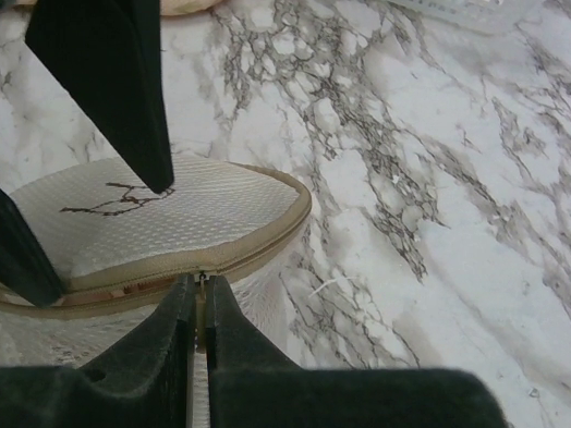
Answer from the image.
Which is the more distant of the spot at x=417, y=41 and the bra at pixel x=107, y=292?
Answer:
The spot at x=417, y=41.
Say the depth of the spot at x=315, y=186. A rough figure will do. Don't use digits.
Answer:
Three hundred ninety-three millimetres.
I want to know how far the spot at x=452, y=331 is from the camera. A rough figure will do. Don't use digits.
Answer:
Three hundred fifty-four millimetres.
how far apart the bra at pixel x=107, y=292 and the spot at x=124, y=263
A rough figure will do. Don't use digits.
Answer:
Eleven millimetres.
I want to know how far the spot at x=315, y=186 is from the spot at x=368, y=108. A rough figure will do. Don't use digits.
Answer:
One hundred four millimetres.
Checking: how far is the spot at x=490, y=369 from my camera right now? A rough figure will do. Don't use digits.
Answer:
Three hundred forty-six millimetres.
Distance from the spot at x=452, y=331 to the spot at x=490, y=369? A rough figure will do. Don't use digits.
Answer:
Thirty-four millimetres.
